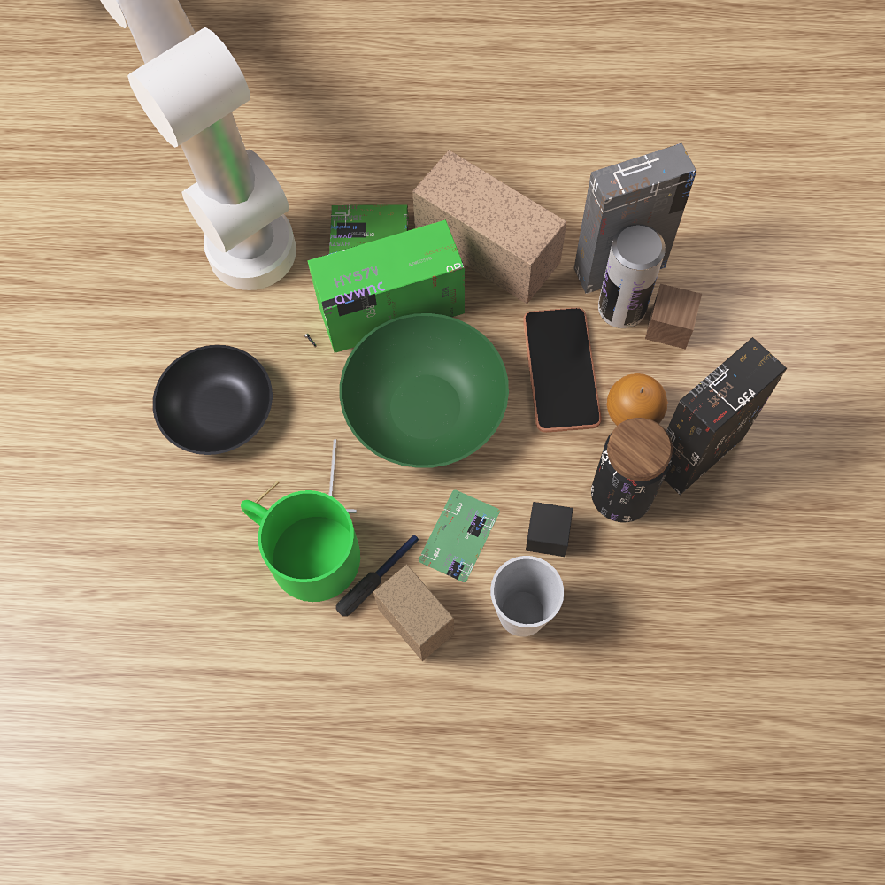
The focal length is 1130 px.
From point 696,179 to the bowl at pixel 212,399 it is 0.61 m.
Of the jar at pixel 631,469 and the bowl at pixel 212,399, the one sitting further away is the bowl.
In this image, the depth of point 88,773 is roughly 1.08 m.
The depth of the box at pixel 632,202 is 1.11 m.
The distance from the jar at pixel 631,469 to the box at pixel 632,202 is 0.27 m.
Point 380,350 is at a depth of 1.20 m.
